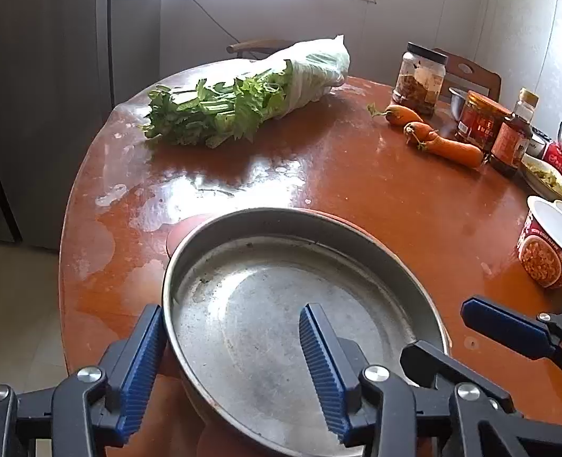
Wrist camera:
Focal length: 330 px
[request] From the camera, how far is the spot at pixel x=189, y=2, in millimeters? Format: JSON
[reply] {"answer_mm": 1068}
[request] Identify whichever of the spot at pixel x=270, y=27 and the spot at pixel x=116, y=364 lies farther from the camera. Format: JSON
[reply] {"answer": "spot at pixel x=270, y=27"}
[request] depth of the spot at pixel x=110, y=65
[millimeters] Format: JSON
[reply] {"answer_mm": 712}
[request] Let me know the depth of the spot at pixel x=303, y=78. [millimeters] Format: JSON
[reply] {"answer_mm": 371}
